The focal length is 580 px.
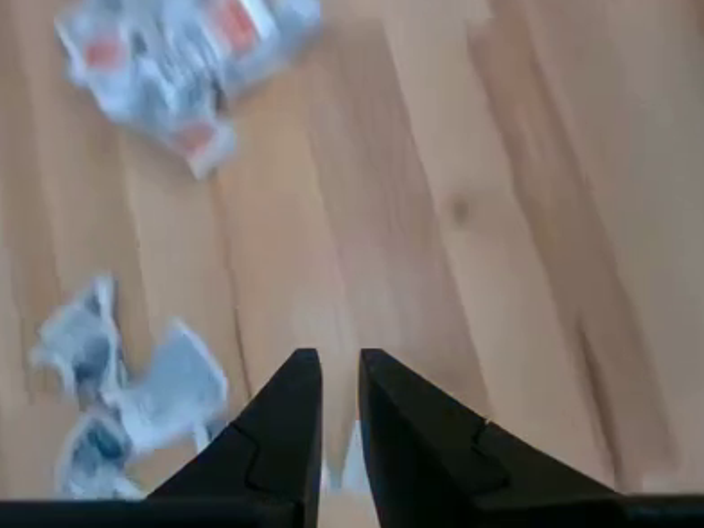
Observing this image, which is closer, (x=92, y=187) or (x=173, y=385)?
(x=173, y=385)

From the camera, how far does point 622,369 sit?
0.223 metres

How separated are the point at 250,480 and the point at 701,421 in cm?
20.9

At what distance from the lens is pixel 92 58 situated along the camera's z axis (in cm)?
27.3

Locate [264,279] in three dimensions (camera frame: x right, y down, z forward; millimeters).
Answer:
(-38, 7, 251)

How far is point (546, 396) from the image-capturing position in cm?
22.6

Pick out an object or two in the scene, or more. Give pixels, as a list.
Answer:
- thin white packet (354, 467)

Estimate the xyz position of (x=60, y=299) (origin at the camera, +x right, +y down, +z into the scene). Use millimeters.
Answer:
(-140, 17, 268)

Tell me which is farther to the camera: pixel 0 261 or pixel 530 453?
pixel 0 261

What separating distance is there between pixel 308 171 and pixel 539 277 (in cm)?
10.4

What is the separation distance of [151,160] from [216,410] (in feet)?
0.390

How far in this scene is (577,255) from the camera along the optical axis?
0.757 ft

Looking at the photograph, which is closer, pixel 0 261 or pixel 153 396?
pixel 153 396

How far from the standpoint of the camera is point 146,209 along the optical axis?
265 millimetres

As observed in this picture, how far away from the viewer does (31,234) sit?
27.5cm

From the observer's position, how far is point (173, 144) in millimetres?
256

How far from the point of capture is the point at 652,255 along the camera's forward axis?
0.742 ft

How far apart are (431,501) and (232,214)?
0.672 feet
